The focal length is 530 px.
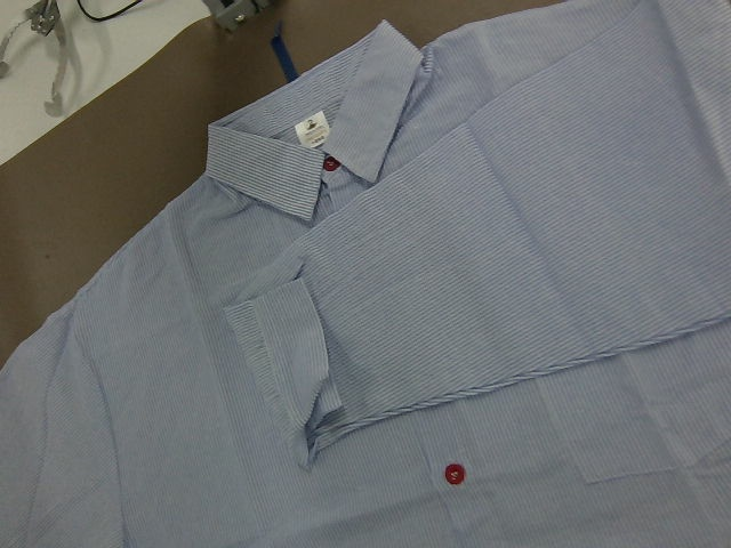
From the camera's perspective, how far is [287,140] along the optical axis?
417mm

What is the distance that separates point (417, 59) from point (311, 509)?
0.327 m

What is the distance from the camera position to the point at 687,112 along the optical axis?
0.323 metres

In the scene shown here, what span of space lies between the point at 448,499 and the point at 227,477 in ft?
0.527

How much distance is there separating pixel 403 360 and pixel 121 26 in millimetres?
548

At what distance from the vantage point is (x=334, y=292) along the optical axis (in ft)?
1.260

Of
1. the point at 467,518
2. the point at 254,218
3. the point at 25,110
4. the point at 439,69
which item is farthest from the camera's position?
the point at 25,110

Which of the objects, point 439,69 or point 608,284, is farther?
point 439,69

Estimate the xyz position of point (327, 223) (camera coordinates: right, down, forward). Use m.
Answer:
(-0.030, -0.036, 0.393)

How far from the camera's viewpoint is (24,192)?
499 mm

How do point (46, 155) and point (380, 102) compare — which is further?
point (46, 155)

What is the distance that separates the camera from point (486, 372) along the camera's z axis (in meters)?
0.343

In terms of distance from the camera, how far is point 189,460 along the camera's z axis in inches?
15.73

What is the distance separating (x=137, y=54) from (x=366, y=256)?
1.415 feet

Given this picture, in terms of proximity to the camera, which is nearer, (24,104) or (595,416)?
(595,416)

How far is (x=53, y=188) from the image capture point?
1.602ft

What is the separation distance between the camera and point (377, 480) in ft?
1.161

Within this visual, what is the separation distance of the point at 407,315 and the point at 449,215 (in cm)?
7.6

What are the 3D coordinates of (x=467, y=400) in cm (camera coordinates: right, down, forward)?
(6.5, 8.3, 34.3)

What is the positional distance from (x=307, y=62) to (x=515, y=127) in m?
0.177

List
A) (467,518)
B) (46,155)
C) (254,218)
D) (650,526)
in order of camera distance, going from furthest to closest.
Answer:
(46,155)
(254,218)
(467,518)
(650,526)

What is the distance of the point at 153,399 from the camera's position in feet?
1.378

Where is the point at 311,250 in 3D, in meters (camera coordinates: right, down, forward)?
(-0.041, -0.016, 0.393)
